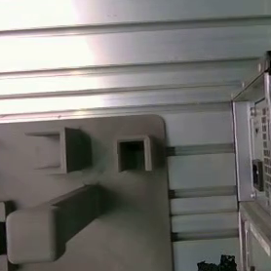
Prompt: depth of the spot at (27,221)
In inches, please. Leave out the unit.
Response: 9.0

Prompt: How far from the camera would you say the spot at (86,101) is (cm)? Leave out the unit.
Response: 37.5

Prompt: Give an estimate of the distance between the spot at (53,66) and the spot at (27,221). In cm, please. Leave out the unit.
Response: 19.0

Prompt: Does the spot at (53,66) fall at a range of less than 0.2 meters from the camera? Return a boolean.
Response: false

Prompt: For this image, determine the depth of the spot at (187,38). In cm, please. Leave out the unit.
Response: 36.2

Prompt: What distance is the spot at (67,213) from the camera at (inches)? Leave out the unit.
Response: 10.4

